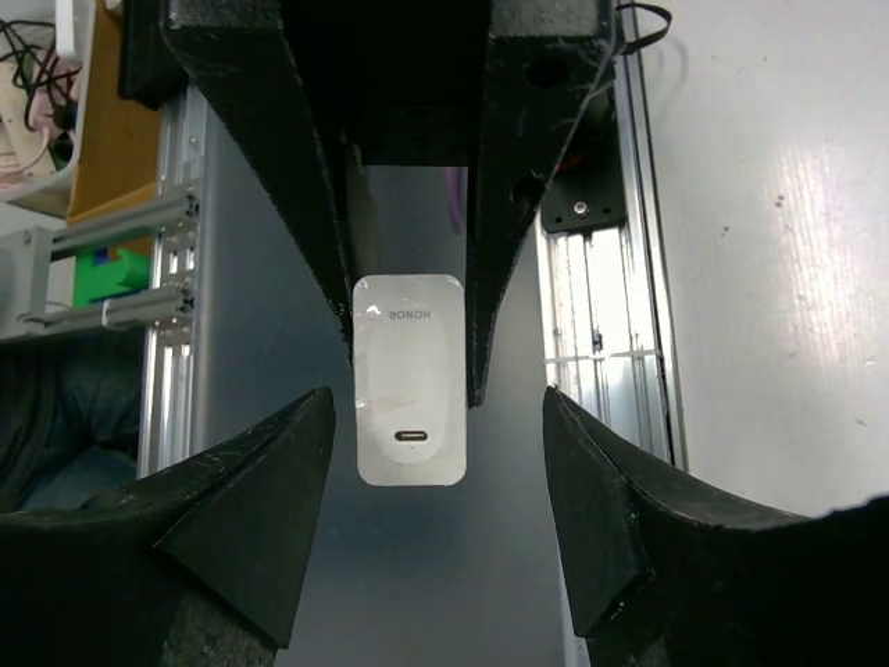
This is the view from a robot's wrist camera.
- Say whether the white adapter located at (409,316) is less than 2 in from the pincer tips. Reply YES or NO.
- YES.
